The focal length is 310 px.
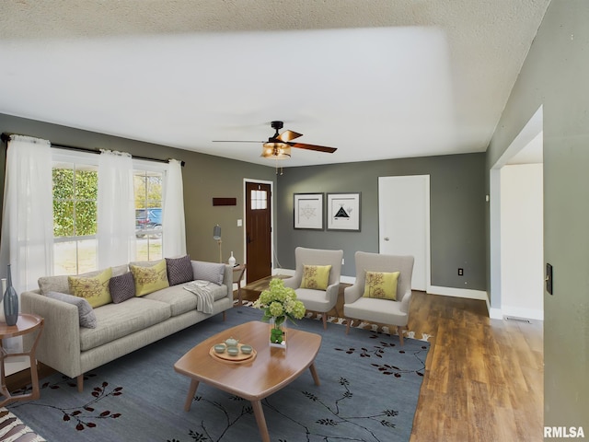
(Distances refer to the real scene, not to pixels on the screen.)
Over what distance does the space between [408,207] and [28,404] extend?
5.69 meters

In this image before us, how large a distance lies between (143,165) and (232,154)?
148 cm

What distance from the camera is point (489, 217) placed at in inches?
174

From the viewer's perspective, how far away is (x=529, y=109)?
5.96 ft

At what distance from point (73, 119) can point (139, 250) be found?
1.88 metres

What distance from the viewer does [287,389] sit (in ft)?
8.75

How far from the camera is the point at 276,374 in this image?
221cm

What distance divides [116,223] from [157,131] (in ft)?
4.20

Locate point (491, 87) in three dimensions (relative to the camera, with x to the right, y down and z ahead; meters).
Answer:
(1.53, -1.03, 2.43)

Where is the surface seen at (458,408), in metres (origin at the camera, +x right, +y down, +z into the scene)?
(1.26, 1.44, 2.41)

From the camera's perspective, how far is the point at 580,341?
1.11m

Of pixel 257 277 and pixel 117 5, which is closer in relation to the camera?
pixel 117 5

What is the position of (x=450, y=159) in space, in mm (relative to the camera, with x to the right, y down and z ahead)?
(2729, -1071, 5492)

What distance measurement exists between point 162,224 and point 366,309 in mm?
3145

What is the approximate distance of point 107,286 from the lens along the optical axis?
346cm

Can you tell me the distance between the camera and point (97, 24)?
159 cm

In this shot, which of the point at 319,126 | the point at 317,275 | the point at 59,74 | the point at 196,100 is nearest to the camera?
the point at 59,74

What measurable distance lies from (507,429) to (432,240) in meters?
3.79

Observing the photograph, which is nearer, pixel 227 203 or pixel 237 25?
pixel 237 25

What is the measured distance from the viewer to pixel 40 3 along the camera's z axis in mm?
1428

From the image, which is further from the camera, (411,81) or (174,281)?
(174,281)

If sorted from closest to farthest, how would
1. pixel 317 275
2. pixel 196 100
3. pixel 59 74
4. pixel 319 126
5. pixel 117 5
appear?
pixel 117 5
pixel 59 74
pixel 196 100
pixel 319 126
pixel 317 275

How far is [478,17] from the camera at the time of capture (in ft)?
5.05
